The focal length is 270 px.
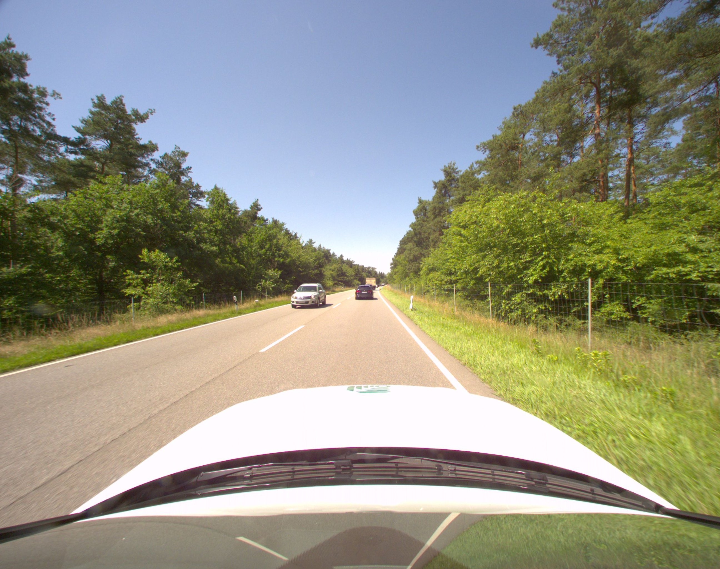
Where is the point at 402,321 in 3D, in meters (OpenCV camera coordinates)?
(1.53, 1.55, 10.91)

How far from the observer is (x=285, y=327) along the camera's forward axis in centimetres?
968

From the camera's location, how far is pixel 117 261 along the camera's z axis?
55.5 feet

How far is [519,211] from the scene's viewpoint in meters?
12.2

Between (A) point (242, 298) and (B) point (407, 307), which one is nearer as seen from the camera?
(B) point (407, 307)

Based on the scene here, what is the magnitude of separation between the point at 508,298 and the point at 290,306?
14294 millimetres

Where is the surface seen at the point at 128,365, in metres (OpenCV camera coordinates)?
(-4.68, 1.60, 5.32)

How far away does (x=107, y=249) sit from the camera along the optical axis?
20.7 m

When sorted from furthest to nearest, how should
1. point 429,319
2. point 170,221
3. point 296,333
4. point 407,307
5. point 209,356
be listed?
1. point 170,221
2. point 407,307
3. point 429,319
4. point 296,333
5. point 209,356

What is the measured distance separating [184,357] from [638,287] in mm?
14551

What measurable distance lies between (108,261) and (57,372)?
16.2 meters

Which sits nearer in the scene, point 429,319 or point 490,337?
point 490,337

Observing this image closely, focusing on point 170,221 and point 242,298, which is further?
point 242,298

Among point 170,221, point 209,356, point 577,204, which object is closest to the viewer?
point 209,356

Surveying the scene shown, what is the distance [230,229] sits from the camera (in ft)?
95.4

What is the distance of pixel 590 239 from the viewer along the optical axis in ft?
36.2

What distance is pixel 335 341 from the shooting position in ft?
23.5

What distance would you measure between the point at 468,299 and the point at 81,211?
25.6 m

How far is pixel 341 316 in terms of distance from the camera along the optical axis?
510 inches

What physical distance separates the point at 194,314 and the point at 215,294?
13799mm

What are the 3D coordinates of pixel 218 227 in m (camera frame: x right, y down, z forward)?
(-14.94, -5.58, 27.50)

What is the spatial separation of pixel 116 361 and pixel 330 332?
5.03 m

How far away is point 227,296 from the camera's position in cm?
2728
